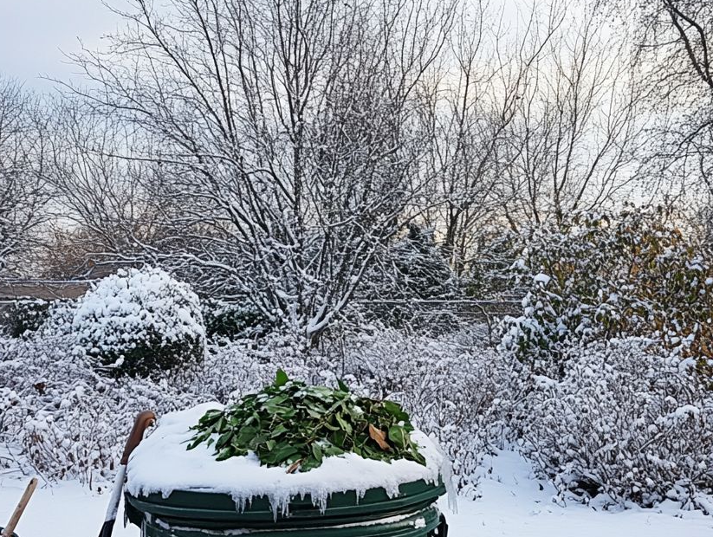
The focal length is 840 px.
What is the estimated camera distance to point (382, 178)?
11.1 m

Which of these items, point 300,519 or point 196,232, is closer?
point 300,519

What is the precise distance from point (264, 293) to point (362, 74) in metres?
3.22

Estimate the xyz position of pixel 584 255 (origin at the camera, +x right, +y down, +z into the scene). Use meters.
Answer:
(2.12, -0.12, 7.73)

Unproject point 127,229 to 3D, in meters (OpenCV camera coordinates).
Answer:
(-3.25, -0.54, 12.18)

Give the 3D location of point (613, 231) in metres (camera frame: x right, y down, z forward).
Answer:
(2.40, -0.34, 7.74)

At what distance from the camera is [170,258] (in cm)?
1140

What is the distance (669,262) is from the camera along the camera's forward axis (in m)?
7.41

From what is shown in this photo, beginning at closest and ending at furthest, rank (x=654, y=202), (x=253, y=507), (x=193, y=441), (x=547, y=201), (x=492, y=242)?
(x=253, y=507) < (x=193, y=441) < (x=654, y=202) < (x=492, y=242) < (x=547, y=201)

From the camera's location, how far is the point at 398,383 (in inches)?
313

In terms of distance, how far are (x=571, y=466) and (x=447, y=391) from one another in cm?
199

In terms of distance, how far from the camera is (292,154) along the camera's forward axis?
437 inches

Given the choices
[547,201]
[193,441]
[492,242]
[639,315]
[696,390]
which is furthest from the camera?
[547,201]

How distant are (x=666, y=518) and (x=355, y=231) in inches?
256

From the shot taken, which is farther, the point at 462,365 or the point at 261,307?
the point at 261,307

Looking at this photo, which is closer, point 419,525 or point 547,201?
point 419,525

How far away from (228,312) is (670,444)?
6971 millimetres

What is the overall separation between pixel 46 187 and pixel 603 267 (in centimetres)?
1396

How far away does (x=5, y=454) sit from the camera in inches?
264

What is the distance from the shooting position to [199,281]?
37.8ft

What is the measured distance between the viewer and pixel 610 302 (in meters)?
7.36

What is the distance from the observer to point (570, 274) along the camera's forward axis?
7.72 meters

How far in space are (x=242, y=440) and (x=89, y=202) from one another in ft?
41.7
